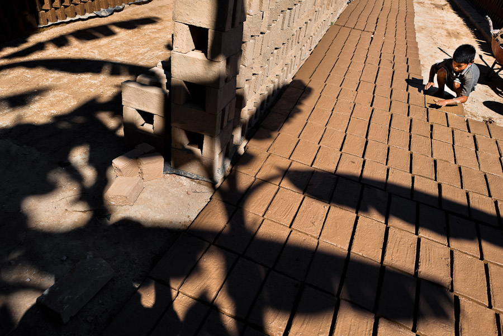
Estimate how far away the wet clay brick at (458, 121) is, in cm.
566.8
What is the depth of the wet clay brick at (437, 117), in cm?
573.0
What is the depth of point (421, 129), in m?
5.352
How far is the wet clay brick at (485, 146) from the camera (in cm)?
516.0
